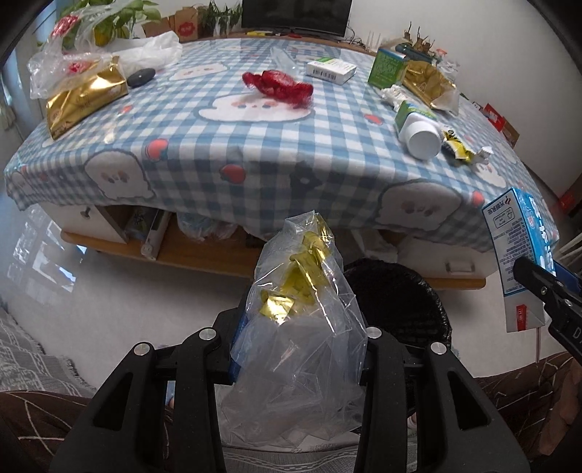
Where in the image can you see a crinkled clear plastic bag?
[302,328]

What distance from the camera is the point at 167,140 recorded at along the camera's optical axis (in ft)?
0.556

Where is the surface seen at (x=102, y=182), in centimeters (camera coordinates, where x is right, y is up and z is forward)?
(-22.9, 6.9, 19.6)

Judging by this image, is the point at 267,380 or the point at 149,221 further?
the point at 149,221

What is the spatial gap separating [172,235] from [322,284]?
0.459 m

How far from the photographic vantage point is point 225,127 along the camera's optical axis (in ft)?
0.600

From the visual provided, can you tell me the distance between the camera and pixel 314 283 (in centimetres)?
7.3

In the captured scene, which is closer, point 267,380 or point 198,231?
point 267,380

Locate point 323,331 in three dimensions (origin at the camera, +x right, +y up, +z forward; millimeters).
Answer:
(11, -29, 65)

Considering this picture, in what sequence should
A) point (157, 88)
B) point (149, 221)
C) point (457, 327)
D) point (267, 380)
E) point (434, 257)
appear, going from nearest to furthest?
point (267, 380)
point (157, 88)
point (434, 257)
point (149, 221)
point (457, 327)

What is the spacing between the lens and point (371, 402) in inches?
1.82

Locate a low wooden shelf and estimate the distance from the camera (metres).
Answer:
[204, 255], 0.438 metres

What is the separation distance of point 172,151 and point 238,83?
154mm

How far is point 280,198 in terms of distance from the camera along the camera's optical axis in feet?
0.696

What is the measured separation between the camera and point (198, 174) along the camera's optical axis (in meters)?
0.189

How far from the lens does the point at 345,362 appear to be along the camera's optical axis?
6.5cm

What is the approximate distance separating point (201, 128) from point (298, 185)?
0.353 feet

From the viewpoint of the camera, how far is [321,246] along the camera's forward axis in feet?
0.276

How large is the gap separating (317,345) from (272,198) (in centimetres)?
16.5

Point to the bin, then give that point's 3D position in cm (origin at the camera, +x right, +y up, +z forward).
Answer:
(400, 302), at (22.3, -12.7, 39.6)
